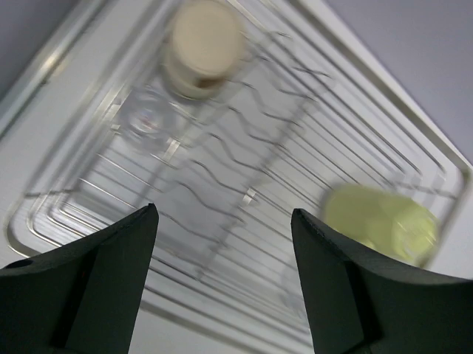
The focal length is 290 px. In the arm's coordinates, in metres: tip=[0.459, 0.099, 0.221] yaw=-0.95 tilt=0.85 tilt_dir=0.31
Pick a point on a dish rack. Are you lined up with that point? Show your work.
Dish rack: pixel (299, 125)
Where the gripper would land if lowered straight down: (173, 178)
Offset right in the picture ≈ 0.171 m
Offset up in the picture ≈ 0.071 m
Picture right, in the arm's axes = (cos(yaw), sin(yaw)) = (cos(-0.95), sin(-0.95)) = (0.582, -0.813)
Picture up, in the arm's axes = (-sin(yaw), cos(yaw)) = (0.813, 0.582)
Move = offset right · picture right + offset up · picture up = 0.171 · (0.582, -0.813) + 0.071 · (0.813, 0.582) = (0.157, -0.098) m
Target = tip + move = (0.459, 0.099) + (0.157, -0.098) = (0.616, 0.001) m
Distance to move = √(0.157² + (-0.098)²) = 0.185 m
Lined up (within 0.02 m)? 0.185 ≥ 0.02, so no
